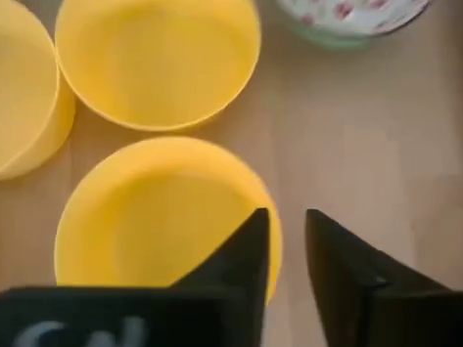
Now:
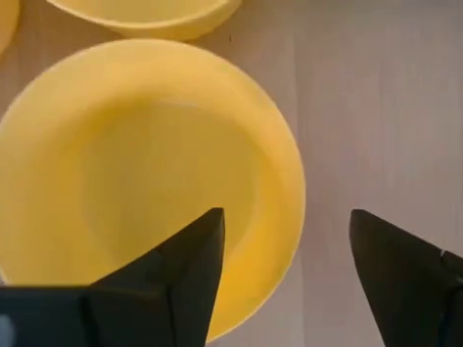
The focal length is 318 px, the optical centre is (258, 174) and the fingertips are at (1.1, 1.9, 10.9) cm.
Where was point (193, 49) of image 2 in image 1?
[198, 141]
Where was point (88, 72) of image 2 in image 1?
[126, 163]
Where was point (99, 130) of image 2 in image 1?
[132, 196]
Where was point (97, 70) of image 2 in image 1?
[133, 158]
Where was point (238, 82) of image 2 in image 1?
[229, 160]
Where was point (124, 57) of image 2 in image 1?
[151, 151]
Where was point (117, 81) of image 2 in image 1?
[145, 166]
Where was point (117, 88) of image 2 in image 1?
[144, 170]
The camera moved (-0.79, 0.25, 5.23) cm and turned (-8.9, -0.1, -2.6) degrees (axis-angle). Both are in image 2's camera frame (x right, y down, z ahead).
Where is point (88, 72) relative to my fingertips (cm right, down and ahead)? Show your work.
In image 1: (126, 163)
Lens distortion: small
Without the rotation = (126, 163) rotated by (8.9, 0.1, 2.6) degrees = (126, 107)
Shift in x = 126 - 88 = 38 px
Pixels from centre = 126 - 258 = -132 px
Depth = (focal length × move right - pixels from centre × move ahead) / shift = (318 × (-0.79) - (-132) × 5.23) / 38 = (-251.22 - (-690.36)) / 38 = 439.14 / 38 = 11.6 cm
Right of the camera = (x - centre x) × depth / focal length = (88 - 258) × 11.6 / 318 = -6.2 cm
Down from the camera = (y - centre y) × depth / focal length = (72 - 174) × 11.6 / 318 = -3.7 cm
Offset = (right, down, depth) - fingertips = (-6.2, -3.7, 11.6) - (1.1, 1.9, 10.9) = (-7.3, -5.6, 0.7) cm
Is that point where the fingertips would close? no
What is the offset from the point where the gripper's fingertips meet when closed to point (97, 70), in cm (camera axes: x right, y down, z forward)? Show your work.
In image 1: (133, 158)
Lens distortion: small
Without the rotation = (133, 158) rotated by (8.9, 0.1, 2.6) degrees = (133, 102)
Shift in x = 133 - 97 = 36 px
Pixels from centre = 133 - 258 = -125 px
Depth = (focal length × move right - pixels from centre × move ahead) / shift = (318 × (-0.79) - (-125) × 5.23) / 36 = (-251.22 - (-653.75)) / 36 = 402.53 / 36 = 11.2 cm
Right of the camera = (x - centre x) × depth / focal length = (97 - 258) × 11.2 / 318 = -5.7 cm
Down from the camera = (y - centre y) × depth / focal length = (70 - 174) × 11.2 / 318 = -3.7 cm
Offset = (right, down, depth) - fingertips = (-5.7, -3.7, 11.2) - (1.1, 1.9, 10.9) = (-6.8, -5.6, 0.3) cm
Is that point where the fingertips would close? no
